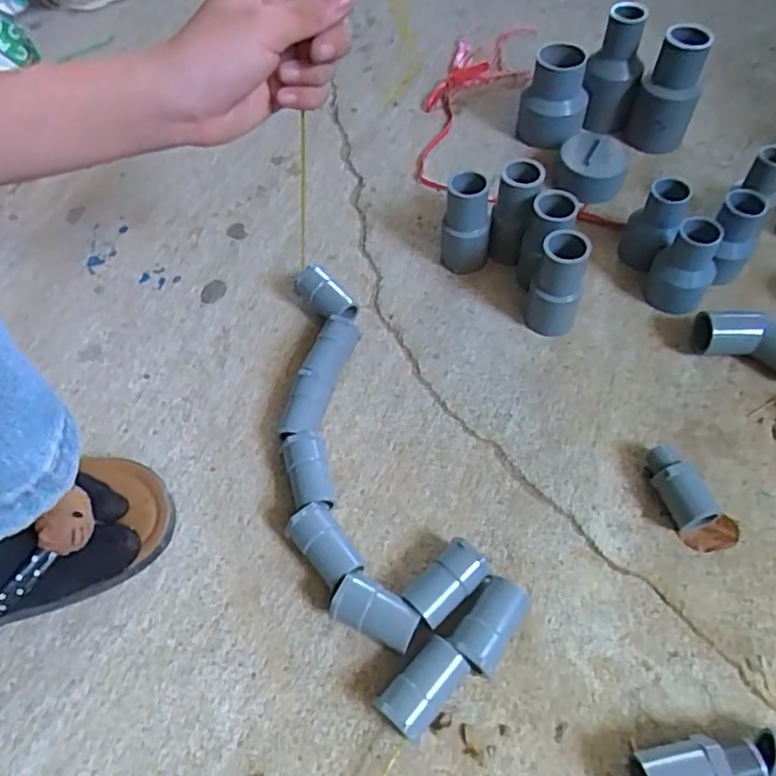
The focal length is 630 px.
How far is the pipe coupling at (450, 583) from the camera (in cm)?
39.2
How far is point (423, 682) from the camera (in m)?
0.347
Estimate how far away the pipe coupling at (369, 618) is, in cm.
38.7
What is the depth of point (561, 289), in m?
0.470
